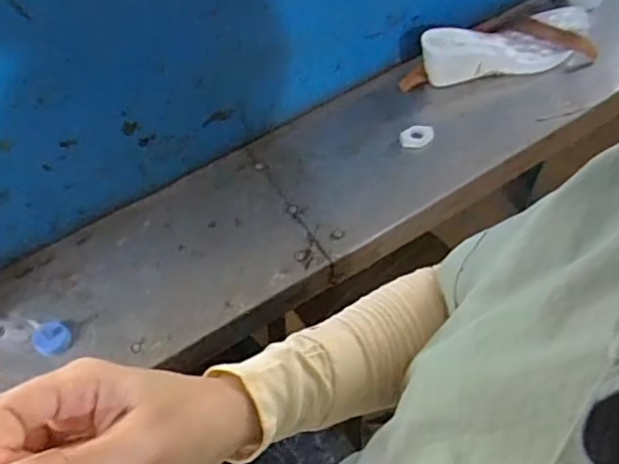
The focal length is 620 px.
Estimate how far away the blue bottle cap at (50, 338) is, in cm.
65.0
